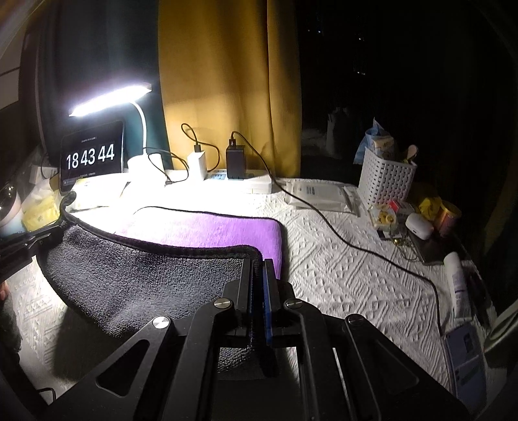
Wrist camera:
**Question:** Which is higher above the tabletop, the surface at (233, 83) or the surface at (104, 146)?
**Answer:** surface at (233, 83)

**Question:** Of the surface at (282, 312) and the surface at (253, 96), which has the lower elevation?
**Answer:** surface at (282, 312)

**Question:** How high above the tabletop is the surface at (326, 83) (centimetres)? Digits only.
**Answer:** 23.8

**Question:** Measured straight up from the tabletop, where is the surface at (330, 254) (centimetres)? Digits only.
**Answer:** 0.0

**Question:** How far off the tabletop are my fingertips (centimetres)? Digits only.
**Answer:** 10.9

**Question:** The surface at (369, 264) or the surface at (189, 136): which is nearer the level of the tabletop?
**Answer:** surface at (369, 264)

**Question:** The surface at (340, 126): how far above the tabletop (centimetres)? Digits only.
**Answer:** 14.3

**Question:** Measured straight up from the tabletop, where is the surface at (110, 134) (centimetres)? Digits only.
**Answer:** 15.1

